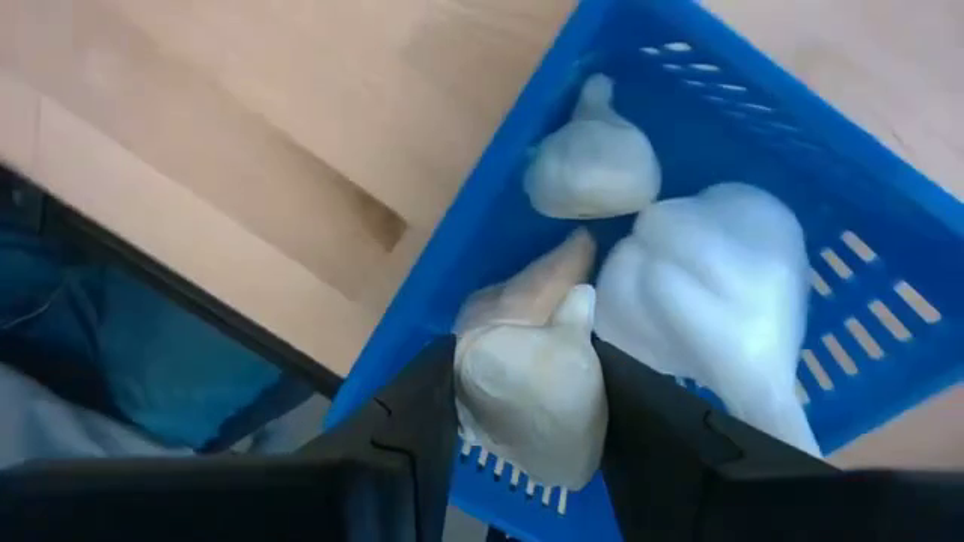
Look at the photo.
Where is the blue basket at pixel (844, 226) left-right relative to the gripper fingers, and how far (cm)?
About 8.8 cm right.
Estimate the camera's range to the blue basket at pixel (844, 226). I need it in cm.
It's about 13.3 cm away.
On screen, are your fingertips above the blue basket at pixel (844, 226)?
No.
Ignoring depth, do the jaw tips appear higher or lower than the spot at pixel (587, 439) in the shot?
The jaw tips are higher in the shot.
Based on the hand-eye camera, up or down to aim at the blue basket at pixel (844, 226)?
Move up in the image.
